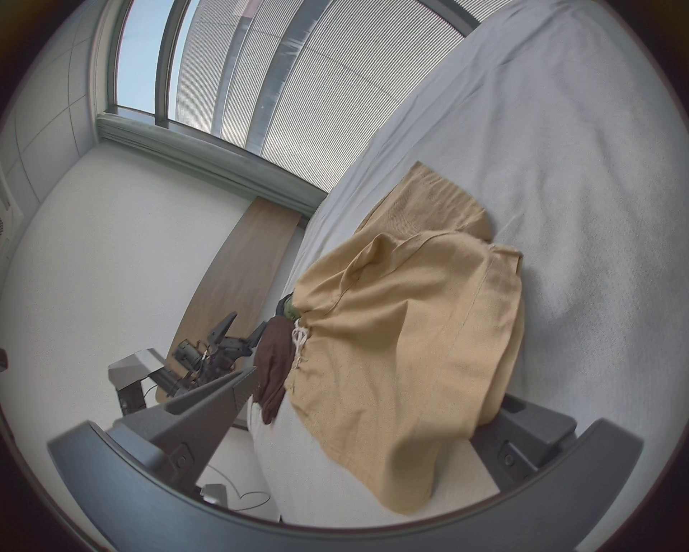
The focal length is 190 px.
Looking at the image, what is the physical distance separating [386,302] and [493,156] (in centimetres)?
20.2

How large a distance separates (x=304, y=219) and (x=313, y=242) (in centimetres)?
67.7

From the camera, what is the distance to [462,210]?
159mm

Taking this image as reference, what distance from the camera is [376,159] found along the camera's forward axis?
53.8cm

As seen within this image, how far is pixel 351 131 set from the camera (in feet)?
3.153

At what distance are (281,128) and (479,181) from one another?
4.311ft

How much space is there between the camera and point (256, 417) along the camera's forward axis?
22.61 inches

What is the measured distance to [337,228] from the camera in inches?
22.57

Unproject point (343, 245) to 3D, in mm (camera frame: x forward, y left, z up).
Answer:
(318, 1, 52)

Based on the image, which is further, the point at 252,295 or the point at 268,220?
the point at 268,220

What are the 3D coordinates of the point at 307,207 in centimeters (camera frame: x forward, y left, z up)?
(136.1, 27.7, 52.3)

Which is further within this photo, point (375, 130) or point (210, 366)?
point (375, 130)

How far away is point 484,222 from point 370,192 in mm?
373

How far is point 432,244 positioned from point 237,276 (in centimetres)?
113.4

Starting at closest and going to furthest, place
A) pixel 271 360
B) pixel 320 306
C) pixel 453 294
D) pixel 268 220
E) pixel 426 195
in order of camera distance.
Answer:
pixel 453 294
pixel 426 195
pixel 320 306
pixel 271 360
pixel 268 220

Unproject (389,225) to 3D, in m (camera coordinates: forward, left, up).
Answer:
(0.238, -0.060, 0.068)

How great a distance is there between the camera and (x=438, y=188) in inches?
7.99

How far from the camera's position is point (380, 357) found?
0.190 metres

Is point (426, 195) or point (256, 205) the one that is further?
point (256, 205)

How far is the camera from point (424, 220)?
20.3 cm

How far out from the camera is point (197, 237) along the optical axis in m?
1.029

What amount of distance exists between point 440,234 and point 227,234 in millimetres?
1362

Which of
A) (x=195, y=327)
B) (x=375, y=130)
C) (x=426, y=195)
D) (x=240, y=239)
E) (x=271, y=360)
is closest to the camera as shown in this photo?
(x=426, y=195)
